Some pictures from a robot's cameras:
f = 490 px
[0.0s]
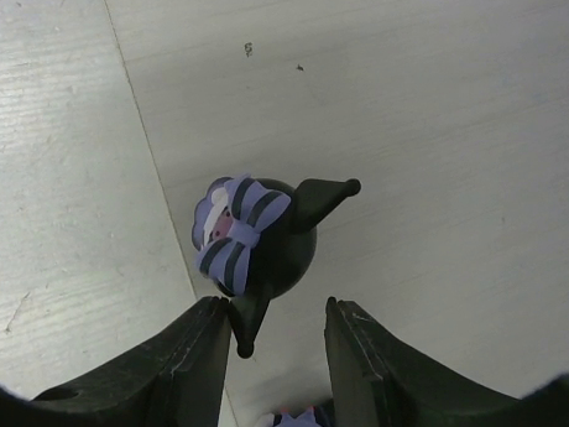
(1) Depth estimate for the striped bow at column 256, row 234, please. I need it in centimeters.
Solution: 13.4 cm
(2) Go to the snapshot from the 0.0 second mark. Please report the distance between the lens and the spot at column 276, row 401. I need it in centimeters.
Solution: 20.8 cm
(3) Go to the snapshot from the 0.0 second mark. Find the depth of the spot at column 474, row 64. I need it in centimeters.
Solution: 21.0 cm
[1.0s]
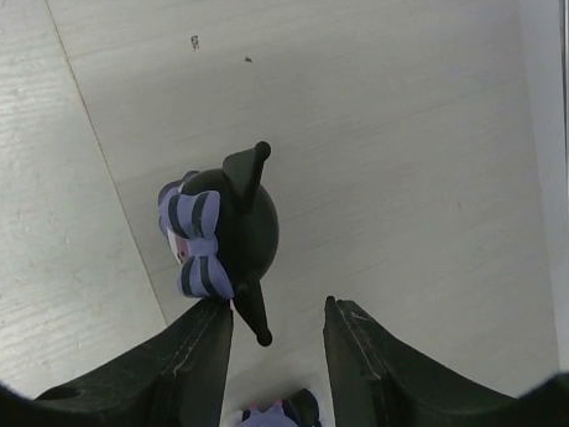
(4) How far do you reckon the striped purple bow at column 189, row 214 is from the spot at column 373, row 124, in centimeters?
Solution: 10.8 cm
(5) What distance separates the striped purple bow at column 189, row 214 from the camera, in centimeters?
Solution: 13.4 cm
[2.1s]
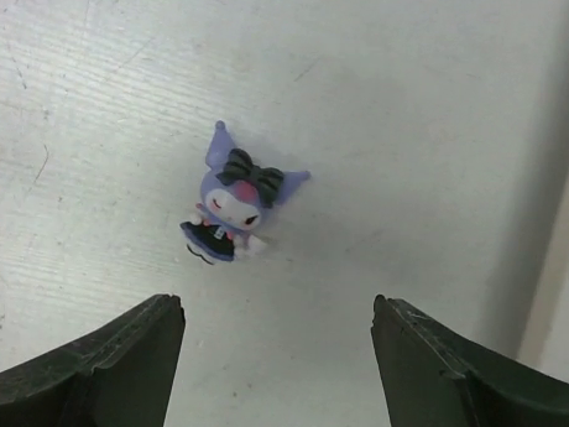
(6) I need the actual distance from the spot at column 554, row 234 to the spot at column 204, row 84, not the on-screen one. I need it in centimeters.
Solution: 18.9 cm
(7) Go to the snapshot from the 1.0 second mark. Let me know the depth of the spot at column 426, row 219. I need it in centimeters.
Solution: 23.2 cm
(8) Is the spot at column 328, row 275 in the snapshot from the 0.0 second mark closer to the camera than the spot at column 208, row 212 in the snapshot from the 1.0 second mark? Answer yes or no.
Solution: no
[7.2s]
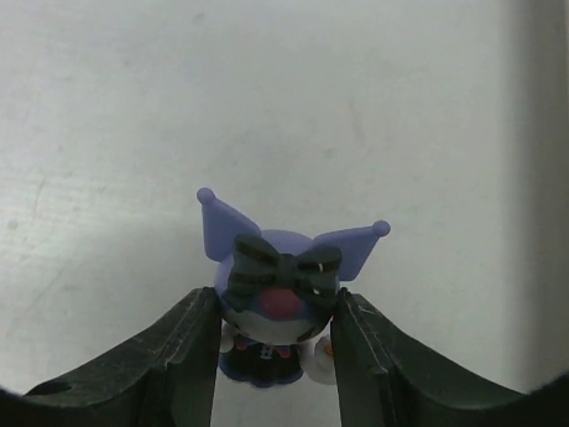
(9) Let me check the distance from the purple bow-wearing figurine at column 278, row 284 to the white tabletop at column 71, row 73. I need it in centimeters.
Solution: 13.8 cm
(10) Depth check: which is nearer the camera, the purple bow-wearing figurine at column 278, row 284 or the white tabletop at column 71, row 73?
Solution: the purple bow-wearing figurine
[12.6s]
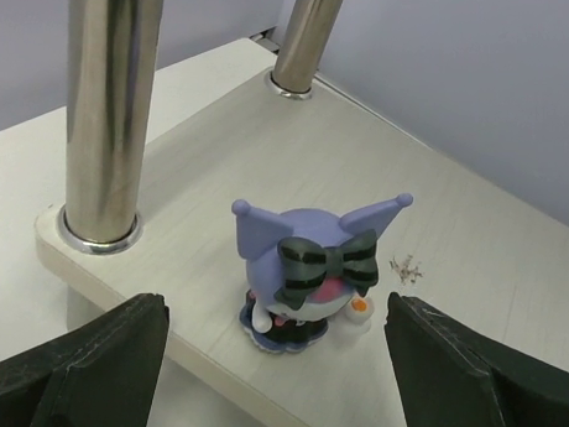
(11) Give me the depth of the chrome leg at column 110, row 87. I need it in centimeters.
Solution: 13.7 cm
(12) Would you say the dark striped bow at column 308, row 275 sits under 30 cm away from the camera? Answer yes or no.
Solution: yes
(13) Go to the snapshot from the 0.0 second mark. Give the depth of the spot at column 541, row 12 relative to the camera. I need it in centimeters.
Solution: 21.7 cm
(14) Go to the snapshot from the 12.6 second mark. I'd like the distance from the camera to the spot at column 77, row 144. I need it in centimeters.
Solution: 15.0 cm
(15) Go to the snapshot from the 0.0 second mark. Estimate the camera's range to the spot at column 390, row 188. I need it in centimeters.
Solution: 20.8 cm
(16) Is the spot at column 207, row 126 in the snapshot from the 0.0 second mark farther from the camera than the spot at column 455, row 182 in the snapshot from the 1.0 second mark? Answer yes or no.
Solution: no
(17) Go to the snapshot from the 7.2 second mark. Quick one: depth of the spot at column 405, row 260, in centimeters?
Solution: 24.4 cm
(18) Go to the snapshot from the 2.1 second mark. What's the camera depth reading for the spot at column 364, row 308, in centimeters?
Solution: 28.5 cm
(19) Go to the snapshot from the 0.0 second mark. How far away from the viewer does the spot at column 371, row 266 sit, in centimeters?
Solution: 21.2 cm
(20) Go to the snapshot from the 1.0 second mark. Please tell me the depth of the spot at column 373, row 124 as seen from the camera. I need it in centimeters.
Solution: 21.1 cm
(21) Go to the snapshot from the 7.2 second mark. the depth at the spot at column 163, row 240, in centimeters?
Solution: 20.7 cm
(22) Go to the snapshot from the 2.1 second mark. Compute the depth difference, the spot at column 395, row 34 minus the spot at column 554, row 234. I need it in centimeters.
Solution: 3.7 cm
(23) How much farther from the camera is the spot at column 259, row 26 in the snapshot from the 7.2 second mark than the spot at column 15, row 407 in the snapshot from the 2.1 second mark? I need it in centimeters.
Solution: 17.0 cm
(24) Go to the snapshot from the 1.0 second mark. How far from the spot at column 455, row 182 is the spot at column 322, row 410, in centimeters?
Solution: 12.5 cm
